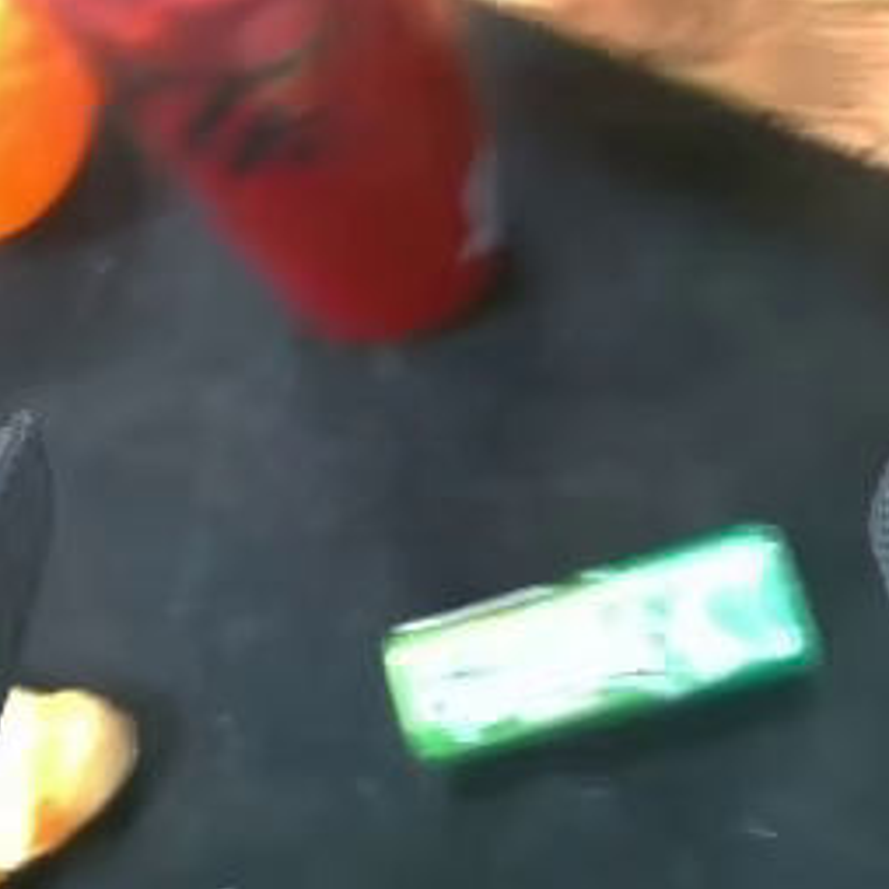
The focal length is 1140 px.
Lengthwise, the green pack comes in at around 8.2 cm.
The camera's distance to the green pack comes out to 22.2 cm.
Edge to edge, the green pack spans 2.9 cm.
